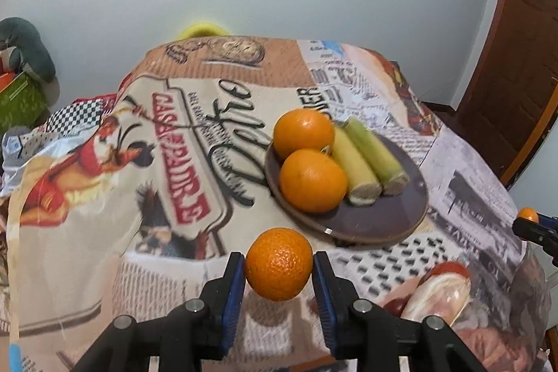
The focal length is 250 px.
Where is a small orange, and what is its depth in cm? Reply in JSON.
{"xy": [278, 266], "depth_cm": 10.6}
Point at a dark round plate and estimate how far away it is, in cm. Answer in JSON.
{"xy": [391, 219], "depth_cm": 24.0}
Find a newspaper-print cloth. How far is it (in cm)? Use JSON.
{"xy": [124, 224], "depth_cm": 20.1}
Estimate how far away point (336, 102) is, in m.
0.41
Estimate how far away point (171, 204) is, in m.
0.22
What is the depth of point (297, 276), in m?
0.11
